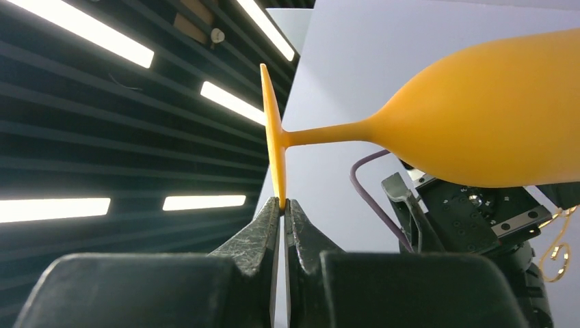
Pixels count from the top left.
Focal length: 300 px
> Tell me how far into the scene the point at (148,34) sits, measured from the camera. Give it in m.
Somewhere near 1.68 m.
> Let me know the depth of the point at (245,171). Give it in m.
Estimated at 3.02 m.
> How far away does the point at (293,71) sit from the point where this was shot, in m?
Maybe 3.31 m.
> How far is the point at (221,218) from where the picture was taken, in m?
It's about 2.86 m away.
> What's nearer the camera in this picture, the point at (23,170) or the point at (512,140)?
The point at (512,140).
